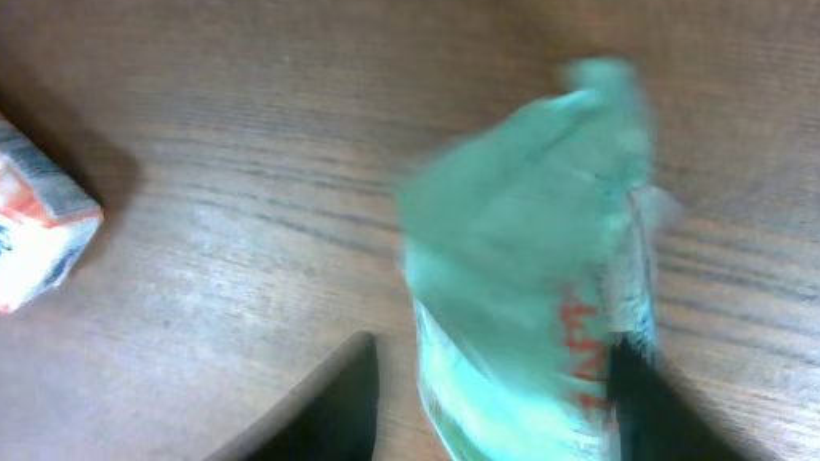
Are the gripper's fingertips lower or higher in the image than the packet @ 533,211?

lower

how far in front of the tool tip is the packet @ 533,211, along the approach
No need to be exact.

roughly 5 cm

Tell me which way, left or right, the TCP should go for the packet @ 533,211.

right

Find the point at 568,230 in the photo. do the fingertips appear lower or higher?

lower

